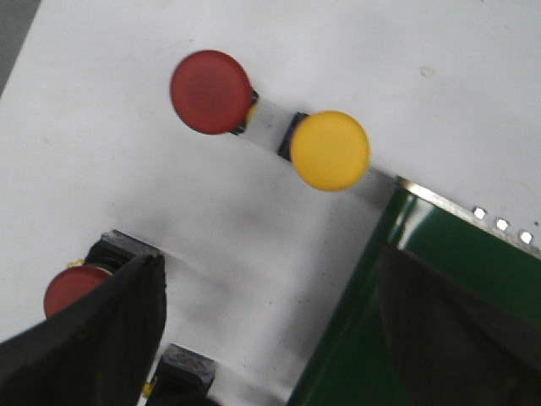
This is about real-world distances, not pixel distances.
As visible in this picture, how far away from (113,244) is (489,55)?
0.874 ft

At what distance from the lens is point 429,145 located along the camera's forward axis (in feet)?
0.91

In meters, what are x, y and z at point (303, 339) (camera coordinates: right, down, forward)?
(0.023, 0.108, 0.289)

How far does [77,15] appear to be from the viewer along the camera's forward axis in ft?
0.85

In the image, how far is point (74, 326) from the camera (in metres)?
0.07

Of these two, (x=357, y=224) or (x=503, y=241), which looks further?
(x=357, y=224)

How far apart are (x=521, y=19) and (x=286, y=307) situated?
0.24 meters

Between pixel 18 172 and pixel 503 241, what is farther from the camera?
pixel 18 172

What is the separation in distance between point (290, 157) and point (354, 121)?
0.05 metres

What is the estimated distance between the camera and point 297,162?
200mm

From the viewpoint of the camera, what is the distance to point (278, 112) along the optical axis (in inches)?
10.66

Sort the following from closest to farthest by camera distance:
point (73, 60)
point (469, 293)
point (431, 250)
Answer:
point (469, 293) < point (431, 250) < point (73, 60)

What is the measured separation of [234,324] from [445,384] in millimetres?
219

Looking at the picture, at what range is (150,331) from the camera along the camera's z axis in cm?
10.1

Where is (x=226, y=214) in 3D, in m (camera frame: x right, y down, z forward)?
(-0.030, 0.020, 0.277)

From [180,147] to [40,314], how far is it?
147 millimetres

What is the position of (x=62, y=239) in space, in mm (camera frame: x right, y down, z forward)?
(-137, 37, 276)

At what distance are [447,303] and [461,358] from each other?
11 millimetres

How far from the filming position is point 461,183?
0.28 meters

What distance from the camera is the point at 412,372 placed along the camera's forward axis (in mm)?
97

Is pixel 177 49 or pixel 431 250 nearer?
pixel 431 250

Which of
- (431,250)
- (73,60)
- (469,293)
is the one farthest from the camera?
(73,60)

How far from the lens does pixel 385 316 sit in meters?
0.12
